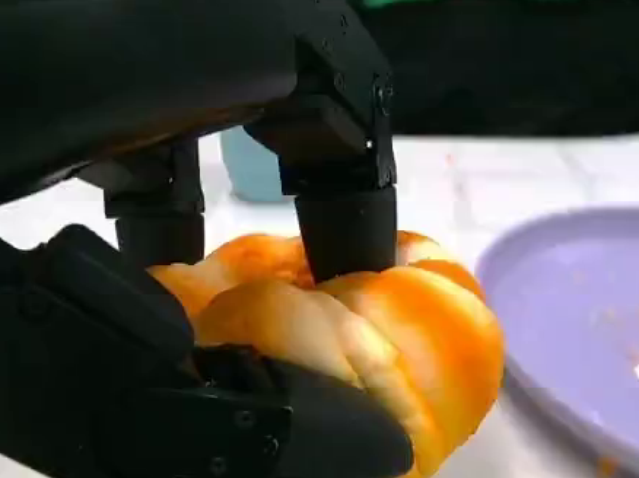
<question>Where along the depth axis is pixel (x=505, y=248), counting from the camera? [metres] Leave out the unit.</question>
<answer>0.285</answer>
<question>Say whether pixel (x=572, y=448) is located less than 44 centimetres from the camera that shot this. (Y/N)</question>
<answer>Y</answer>
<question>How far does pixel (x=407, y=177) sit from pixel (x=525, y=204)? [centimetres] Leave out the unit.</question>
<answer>9.4</answer>
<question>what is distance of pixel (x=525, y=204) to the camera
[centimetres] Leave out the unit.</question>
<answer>39.6</answer>
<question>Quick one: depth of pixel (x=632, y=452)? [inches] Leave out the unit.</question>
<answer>7.1</answer>
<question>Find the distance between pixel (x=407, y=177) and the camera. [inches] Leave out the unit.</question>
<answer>17.7</answer>
